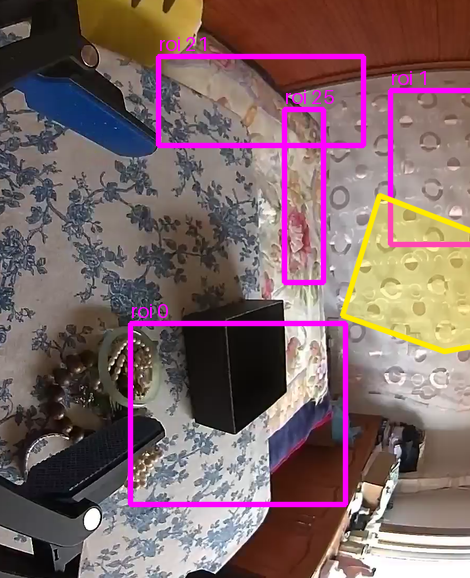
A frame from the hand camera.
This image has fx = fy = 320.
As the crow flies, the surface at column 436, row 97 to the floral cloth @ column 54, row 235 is 2.322 m.
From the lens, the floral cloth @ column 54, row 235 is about 0.217 m away.
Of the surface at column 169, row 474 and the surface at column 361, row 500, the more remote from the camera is the surface at column 361, row 500.
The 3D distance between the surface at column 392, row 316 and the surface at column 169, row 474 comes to 2.030 m.
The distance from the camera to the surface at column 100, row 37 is 0.406 m.
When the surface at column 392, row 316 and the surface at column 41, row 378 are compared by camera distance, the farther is the surface at column 392, row 316.
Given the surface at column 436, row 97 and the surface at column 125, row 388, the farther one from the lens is the surface at column 436, row 97.
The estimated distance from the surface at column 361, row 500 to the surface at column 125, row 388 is 1.879 m.
